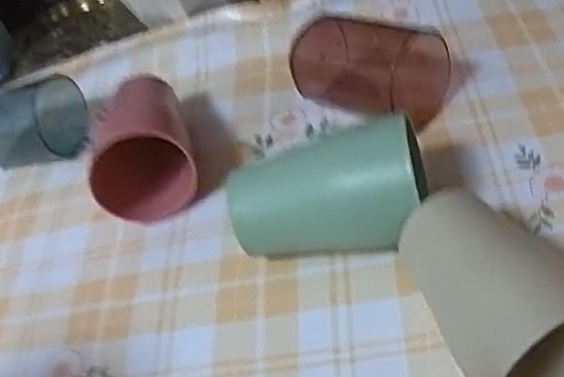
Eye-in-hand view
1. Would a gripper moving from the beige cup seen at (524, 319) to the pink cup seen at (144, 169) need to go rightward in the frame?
no
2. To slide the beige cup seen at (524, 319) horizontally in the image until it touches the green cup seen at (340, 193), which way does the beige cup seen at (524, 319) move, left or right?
left
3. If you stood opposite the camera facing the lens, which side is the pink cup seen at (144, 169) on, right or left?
right
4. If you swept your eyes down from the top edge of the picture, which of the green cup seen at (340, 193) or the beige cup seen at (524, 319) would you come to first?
the green cup
